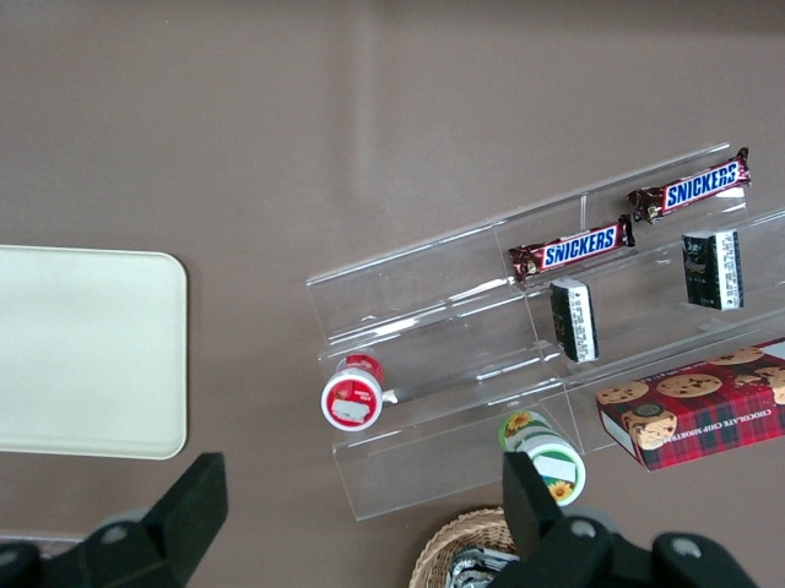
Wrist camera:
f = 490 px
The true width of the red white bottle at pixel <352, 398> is 5 cm.
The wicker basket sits 61 cm from the camera.
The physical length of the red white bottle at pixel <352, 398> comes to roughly 7 cm.
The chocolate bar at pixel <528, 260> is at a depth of 51 cm.
